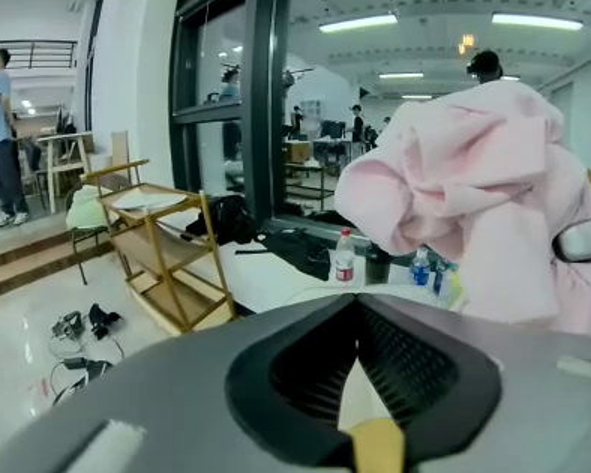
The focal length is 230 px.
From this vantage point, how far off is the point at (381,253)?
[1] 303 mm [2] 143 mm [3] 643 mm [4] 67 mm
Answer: [3] 643 mm
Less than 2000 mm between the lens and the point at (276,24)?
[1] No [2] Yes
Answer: [2] Yes
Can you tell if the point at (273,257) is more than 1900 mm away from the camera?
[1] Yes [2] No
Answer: [2] No
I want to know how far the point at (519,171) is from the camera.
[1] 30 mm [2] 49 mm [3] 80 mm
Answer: [3] 80 mm
